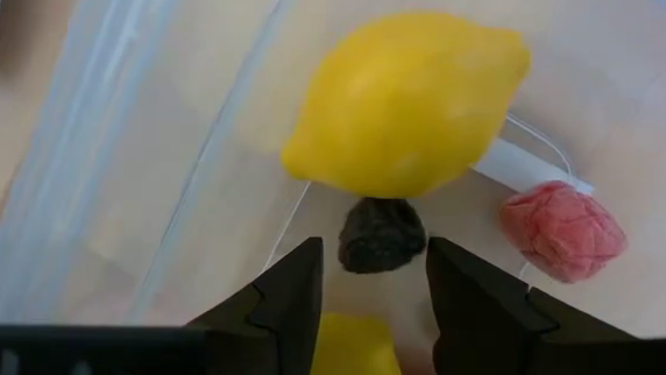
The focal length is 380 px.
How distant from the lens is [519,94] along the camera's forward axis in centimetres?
11.3

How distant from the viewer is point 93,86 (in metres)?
0.12

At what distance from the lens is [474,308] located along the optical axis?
2.86 inches

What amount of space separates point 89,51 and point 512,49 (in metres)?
0.12

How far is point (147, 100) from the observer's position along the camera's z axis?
0.12m

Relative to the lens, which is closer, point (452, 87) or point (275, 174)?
point (452, 87)

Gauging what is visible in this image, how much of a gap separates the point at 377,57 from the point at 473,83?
21 millimetres

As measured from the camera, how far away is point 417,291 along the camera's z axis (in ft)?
0.41

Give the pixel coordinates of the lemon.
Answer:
(408, 101)

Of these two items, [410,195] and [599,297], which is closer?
[410,195]

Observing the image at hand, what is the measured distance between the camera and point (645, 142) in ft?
0.38

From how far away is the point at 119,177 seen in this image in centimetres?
12.2

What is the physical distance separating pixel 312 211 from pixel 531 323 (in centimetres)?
7.4

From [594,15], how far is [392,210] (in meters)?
0.08

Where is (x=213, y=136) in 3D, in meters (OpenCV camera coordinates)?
(-0.038, -0.016, 0.119)

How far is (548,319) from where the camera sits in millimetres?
61

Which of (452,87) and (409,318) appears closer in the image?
(452,87)

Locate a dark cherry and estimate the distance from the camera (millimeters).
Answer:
[381,234], 98 millimeters

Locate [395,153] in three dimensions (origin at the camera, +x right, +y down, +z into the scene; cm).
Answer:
(1.4, -0.8, 8.5)
